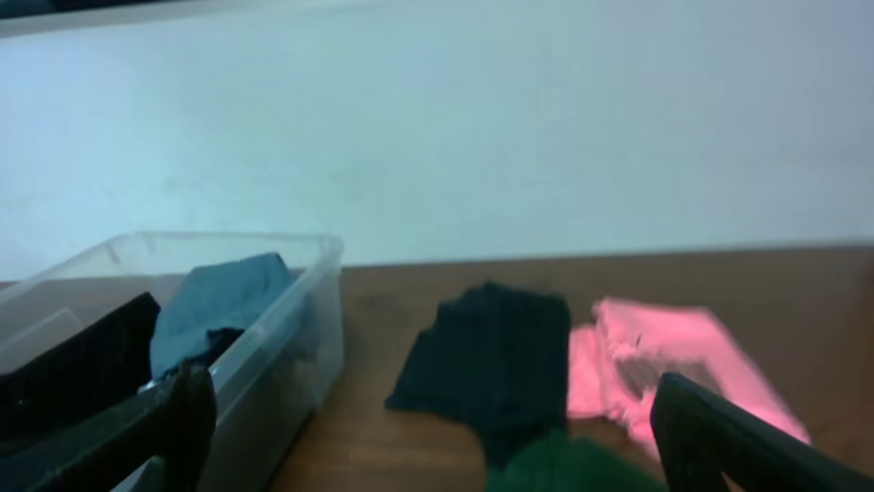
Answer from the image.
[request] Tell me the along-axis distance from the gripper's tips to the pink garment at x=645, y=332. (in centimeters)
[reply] 26.4
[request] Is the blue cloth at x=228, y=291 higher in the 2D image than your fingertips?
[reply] Yes.
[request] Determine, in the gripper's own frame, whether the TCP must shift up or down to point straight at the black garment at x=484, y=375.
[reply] down
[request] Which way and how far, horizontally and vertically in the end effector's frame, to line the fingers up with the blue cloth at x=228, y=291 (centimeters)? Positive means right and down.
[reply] [-18.3, 13.0]
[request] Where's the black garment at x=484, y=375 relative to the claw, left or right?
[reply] right
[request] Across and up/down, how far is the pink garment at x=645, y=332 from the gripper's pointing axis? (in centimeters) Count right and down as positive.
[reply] [19.3, 17.0]
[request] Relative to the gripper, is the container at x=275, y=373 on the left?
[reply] Yes.
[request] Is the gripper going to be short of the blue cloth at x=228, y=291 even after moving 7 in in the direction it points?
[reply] Yes.
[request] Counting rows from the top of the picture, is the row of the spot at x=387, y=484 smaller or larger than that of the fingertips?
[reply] Larger.
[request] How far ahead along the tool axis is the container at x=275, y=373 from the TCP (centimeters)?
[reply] 18.5
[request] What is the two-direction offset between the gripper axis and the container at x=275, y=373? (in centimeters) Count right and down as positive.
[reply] [-11.8, 15.2]
